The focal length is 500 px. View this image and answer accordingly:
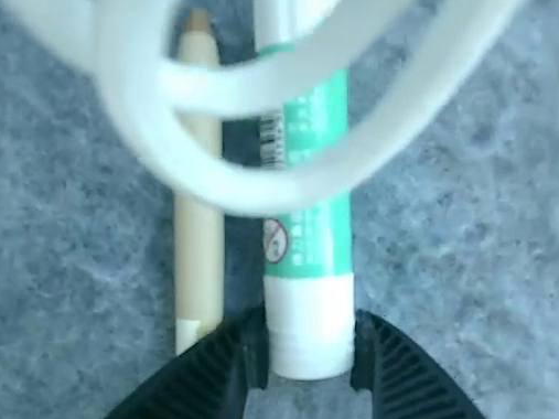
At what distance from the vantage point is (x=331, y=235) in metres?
0.10

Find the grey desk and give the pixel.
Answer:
(516,207)

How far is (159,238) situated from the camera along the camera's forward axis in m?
0.12

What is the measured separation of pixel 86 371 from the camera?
121 mm

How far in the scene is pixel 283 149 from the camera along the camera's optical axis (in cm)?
10.7

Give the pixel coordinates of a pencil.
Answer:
(199, 207)

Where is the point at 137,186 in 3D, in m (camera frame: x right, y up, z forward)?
(-0.033, 0.005, 0.120)

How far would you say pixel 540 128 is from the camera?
119 mm

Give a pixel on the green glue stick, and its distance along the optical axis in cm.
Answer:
[307,240], 10.4 cm

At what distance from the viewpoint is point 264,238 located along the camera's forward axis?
0.366 ft

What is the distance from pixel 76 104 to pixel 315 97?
0.186 feet

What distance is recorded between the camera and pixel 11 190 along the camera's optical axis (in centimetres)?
12.0

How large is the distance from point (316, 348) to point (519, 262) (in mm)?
55

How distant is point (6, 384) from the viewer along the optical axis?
12.1 centimetres

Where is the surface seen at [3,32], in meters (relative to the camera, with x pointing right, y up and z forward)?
(-0.063, 0.041, 0.120)
